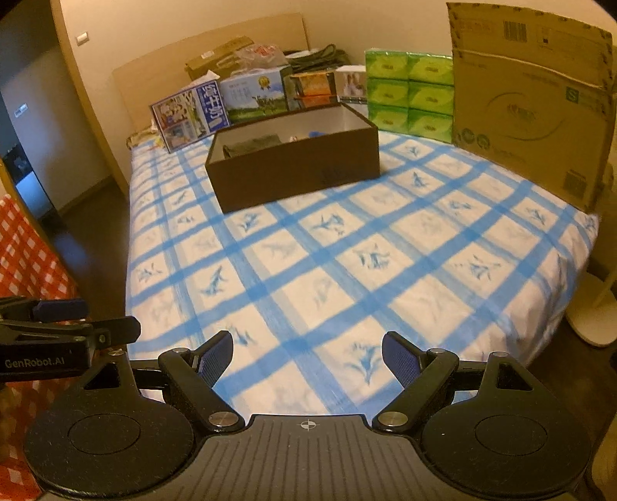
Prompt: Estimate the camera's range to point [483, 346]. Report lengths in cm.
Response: 27.9 cm.

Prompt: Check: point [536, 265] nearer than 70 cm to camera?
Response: Yes.

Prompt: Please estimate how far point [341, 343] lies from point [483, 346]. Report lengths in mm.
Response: 173 mm.

